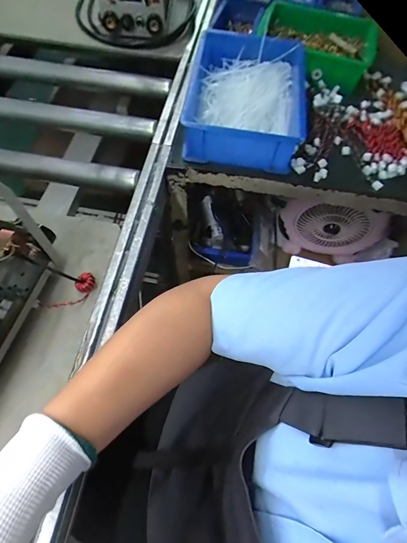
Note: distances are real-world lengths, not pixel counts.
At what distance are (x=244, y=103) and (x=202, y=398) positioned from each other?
54.5 centimetres

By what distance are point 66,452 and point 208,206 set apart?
2.538 feet

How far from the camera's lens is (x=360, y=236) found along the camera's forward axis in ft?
2.83

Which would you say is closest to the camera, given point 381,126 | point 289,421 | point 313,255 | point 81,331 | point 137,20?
point 289,421

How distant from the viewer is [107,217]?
0.88 metres

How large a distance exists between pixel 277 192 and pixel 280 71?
0.27 meters

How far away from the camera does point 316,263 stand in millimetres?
940

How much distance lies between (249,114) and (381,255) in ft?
2.03

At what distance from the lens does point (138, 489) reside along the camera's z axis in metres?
0.54

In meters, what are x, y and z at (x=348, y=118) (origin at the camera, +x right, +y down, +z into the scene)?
(0.325, -0.344, 0.707)

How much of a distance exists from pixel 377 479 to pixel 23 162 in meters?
0.70

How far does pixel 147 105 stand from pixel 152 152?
0.46 metres

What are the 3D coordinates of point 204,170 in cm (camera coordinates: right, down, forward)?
(0.2, -18.9, 58.8)

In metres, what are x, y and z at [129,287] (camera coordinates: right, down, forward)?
(-0.112, 0.025, 0.477)

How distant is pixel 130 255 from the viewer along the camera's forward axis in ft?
1.65

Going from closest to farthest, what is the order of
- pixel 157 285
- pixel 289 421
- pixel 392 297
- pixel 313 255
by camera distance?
pixel 392 297
pixel 289 421
pixel 313 255
pixel 157 285

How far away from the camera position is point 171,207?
69.9 centimetres

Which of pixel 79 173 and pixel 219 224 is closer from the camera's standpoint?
pixel 79 173

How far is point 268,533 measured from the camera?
23.7cm

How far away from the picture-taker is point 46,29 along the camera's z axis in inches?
32.54

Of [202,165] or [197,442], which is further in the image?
[202,165]

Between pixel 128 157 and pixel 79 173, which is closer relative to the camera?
pixel 79 173

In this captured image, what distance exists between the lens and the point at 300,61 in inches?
24.37
